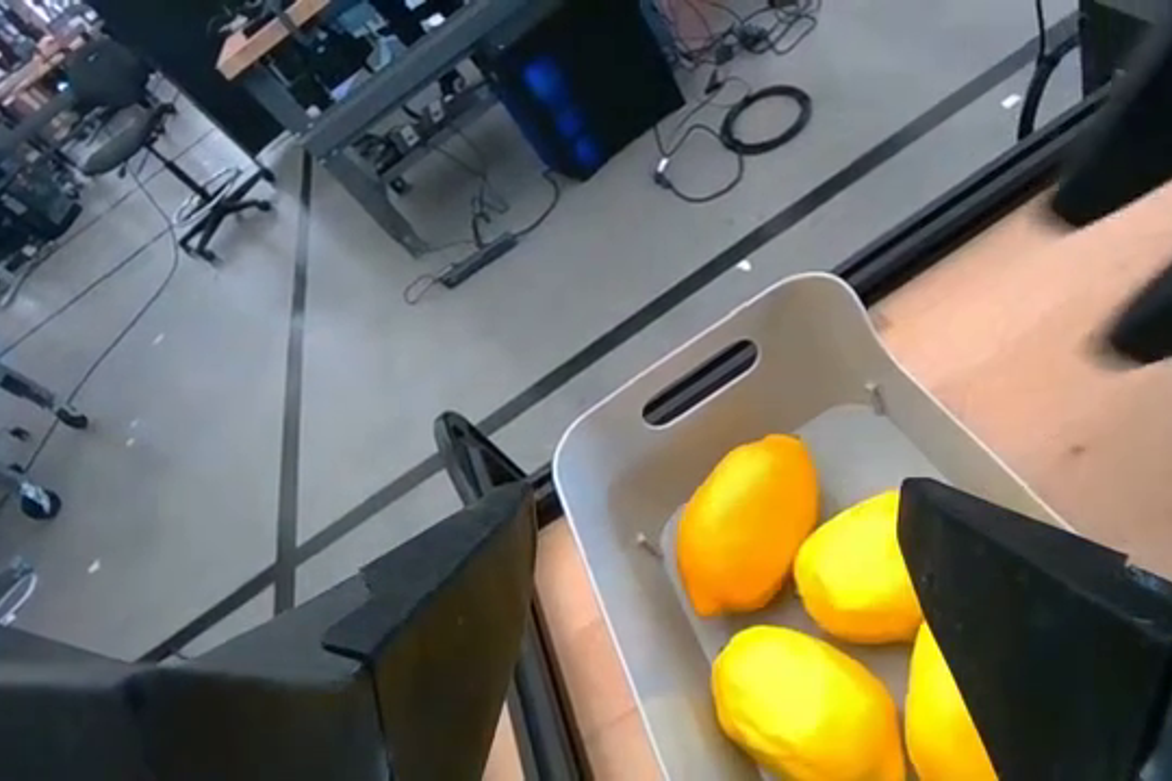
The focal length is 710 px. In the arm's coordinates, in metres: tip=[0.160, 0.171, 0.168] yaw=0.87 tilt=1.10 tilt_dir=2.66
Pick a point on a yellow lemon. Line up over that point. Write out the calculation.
Yellow lemon: at (752, 513)
Spot straight below the gripper: (877, 745)
Error right in the image: about -0.029 m
Error up in the image: about 0.084 m
Image right, in the arm's axes = (cos(yaw), sin(yaw)) = (cos(0.87), sin(0.87)) = (0.645, 0.764)
Image up, in the arm's axes = (-sin(yaw), cos(yaw)) = (-0.764, 0.645)
Move = error right * image right + error up * image up = -0.029 * (0.645, 0.764) + 0.084 * (-0.764, 0.645) = (-0.083, 0.032) m
Target = tip + move = (0.160, 0.171) + (-0.083, 0.032) = (0.077, 0.203) m
Distance to move = sqrt((-0.083)^2 + 0.032^2) = 0.089 m
Lined up already (within 0.02 m)? 0.089 >= 0.02, so no
